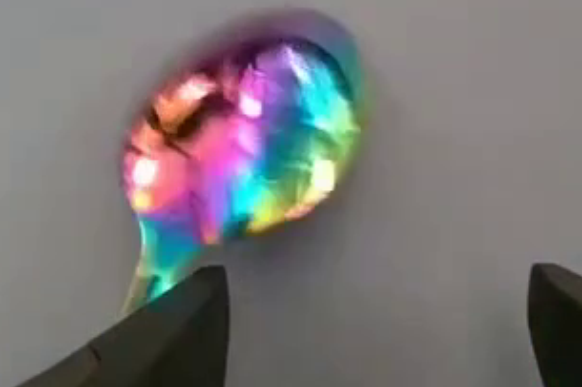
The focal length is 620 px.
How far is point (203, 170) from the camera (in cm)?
11.7
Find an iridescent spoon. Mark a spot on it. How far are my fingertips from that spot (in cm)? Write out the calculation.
Where the fingertips would meet: at (374, 303), depth ≈ 10.9 cm
Iridescent spoon: at (241, 147), depth ≈ 11.7 cm
Forward = object depth - fingertip depth = 11.7 - 10.9 = 0.8 cm
Right of the fingertips ≈ -2.4 cm
Down from the fingertips ≈ -2.8 cm
Distance = √(forward² + right² + down²) = √(0.8² + (-2.4)² + (-2.8)²) = 3.8 cm
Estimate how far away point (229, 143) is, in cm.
11.7
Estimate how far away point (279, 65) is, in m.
0.12
